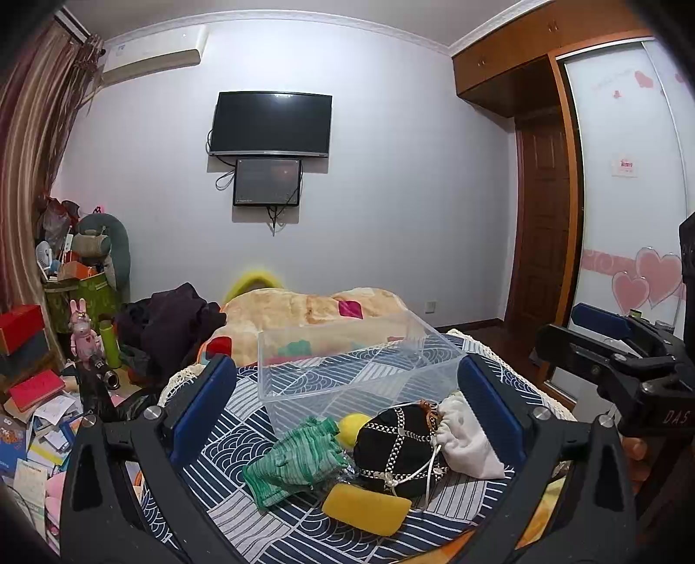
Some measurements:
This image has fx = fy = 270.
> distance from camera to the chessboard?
I don't see a chessboard.
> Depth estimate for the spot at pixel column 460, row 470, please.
0.19 m
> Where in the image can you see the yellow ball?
column 353, row 425
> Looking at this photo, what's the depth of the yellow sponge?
0.15 m
